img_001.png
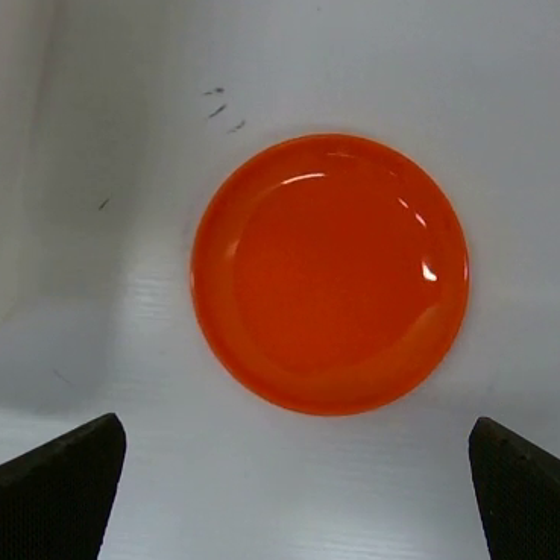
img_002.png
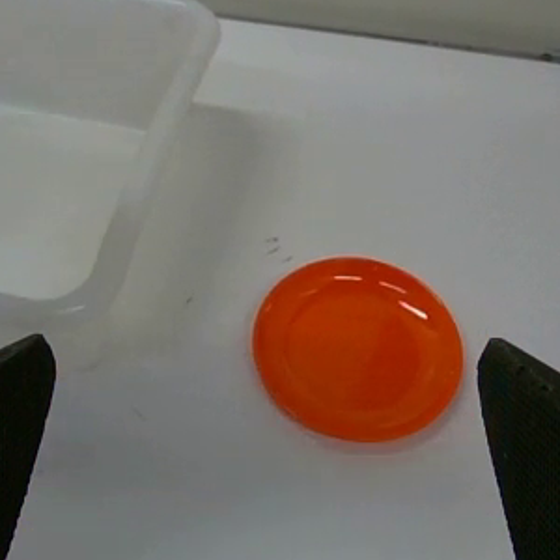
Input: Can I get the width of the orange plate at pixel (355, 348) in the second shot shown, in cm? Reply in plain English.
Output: About 15.3cm.
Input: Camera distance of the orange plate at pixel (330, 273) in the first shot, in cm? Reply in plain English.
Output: I'd estimate 33.5cm.
